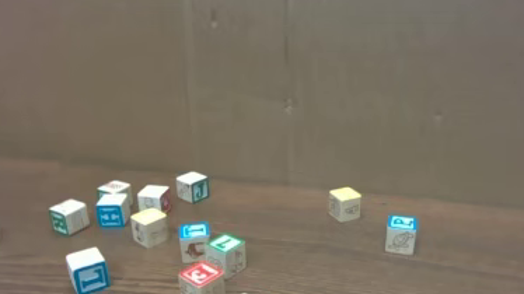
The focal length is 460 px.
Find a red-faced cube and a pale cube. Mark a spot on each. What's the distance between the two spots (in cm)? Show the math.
Red-faced cube: at (202, 280), depth ≈ 39.4 cm
Pale cube: at (87, 266), depth ≈ 41.8 cm
Difference across the image ≈ 11.0 cm
Depth difference = 41.8 - 39.4 = 2.4 cm
Distance = √(difference across the image² + depth difference²) = √(11.0² + 2.4²) = 11.3 cm
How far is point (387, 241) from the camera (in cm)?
48.3
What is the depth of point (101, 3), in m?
0.637
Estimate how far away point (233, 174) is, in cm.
68.4
